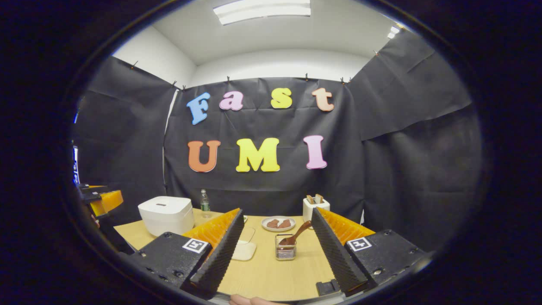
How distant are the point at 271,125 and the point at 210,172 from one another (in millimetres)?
689

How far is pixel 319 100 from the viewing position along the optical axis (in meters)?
1.176

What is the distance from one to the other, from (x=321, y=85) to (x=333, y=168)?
0.956 metres

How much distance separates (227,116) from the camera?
1177 mm

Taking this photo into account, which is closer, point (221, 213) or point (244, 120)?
point (221, 213)

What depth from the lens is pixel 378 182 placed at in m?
0.799

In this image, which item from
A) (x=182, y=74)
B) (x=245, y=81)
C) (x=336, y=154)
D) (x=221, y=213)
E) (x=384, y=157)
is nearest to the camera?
(x=384, y=157)

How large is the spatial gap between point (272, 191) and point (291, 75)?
1.453 m

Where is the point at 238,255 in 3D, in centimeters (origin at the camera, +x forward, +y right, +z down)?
(39.2, -13.4, 46.1)

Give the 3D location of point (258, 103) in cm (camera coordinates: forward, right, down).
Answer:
(120.5, -12.0, -51.5)

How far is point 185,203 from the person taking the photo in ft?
1.870

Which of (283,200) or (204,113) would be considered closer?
(283,200)

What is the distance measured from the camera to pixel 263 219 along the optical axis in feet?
2.695

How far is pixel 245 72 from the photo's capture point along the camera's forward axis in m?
1.642

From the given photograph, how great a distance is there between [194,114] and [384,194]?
1.817 metres

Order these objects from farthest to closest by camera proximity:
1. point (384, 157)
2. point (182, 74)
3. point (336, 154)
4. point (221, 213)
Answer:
point (182, 74) > point (336, 154) > point (221, 213) > point (384, 157)

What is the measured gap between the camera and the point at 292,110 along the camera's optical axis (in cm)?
117.9

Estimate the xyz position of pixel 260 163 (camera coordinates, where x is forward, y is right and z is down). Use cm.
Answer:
(110.2, -8.5, 9.6)

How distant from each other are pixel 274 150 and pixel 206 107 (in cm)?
82.2

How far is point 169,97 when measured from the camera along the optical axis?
1064 millimetres

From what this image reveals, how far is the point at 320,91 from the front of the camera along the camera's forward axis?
3.929 feet

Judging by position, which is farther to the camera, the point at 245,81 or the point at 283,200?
the point at 245,81

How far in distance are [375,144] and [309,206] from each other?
2.526 feet
